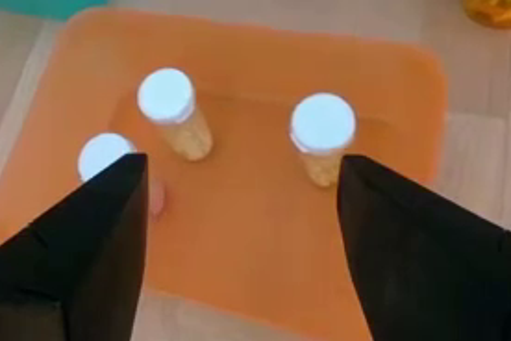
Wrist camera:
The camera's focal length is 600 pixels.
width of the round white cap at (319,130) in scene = 1.0 inches
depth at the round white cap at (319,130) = 10.1 inches
